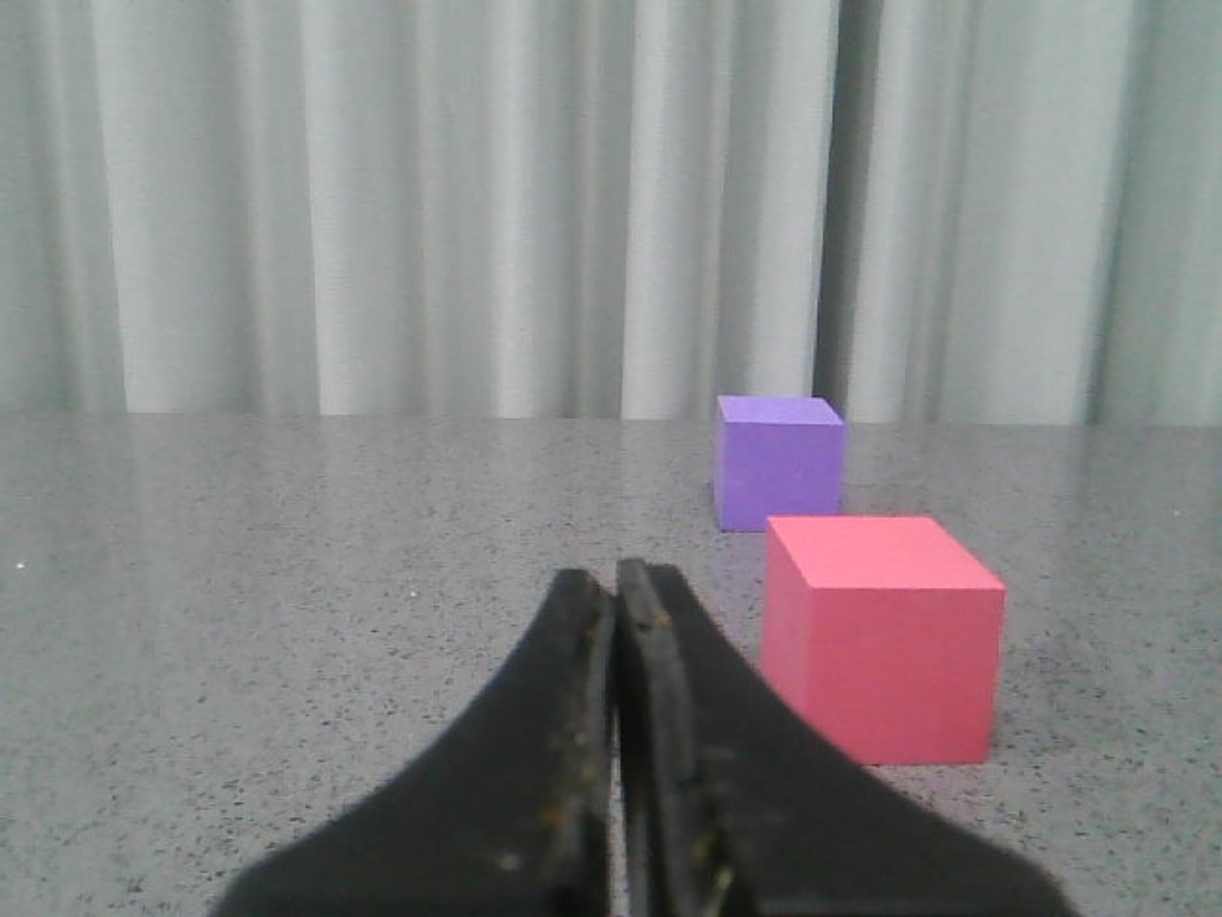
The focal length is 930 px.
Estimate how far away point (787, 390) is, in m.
0.730
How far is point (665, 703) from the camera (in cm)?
8.6
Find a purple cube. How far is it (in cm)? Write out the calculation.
Location: (778, 444)
Edge pixels: (717, 462), (843, 465)
Apparent span = √((843 − 717)² + (465 − 462)²) = 126 px
Actual span ≈ 6.5 cm
Distance from the camera = focal length × actual span ÷ apparent span = 930 × 6.5 ÷ 126 = 48.0 cm
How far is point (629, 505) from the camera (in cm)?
53.1
